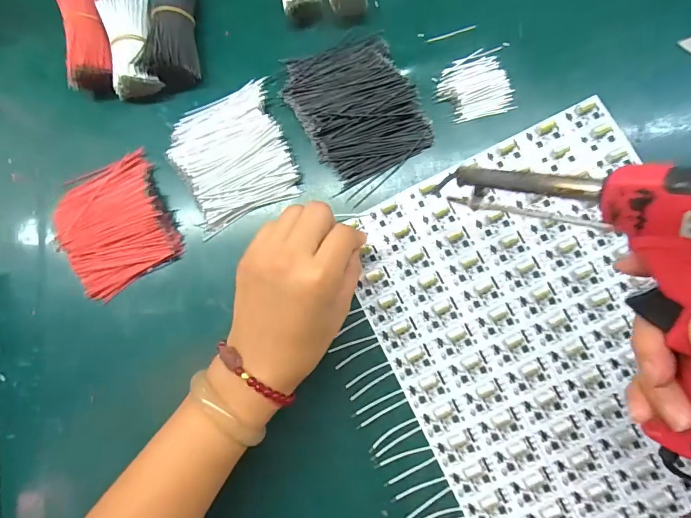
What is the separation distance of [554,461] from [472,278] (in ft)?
0.464

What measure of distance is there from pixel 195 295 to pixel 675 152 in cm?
40.2

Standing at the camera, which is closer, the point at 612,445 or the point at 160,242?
the point at 612,445

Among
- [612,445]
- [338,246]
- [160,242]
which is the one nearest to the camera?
[338,246]

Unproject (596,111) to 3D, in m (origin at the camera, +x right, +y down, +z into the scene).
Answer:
(0.201, -0.118, 0.327)

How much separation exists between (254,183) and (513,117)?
219 millimetres

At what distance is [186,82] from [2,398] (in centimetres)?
31.3

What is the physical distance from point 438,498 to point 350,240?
199mm

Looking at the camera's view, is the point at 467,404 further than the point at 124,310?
No

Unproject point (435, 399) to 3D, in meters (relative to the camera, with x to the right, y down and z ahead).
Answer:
(0.068, 0.105, 0.307)

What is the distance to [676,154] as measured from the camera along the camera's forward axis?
31.8cm

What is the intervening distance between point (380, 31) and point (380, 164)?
0.394 ft

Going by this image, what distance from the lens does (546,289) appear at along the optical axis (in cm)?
30.9

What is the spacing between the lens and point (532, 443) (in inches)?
11.60

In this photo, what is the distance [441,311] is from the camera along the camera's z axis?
1.027 feet

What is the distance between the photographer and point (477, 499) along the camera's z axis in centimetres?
29.2

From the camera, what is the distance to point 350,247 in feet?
0.876

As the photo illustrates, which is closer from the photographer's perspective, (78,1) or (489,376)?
(489,376)

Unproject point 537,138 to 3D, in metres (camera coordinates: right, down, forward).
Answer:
(0.155, -0.097, 0.329)

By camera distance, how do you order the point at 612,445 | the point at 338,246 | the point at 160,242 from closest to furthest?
the point at 338,246
the point at 612,445
the point at 160,242

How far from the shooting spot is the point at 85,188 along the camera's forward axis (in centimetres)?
35.0

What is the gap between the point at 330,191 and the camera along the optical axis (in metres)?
0.344

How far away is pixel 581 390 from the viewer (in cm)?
29.8
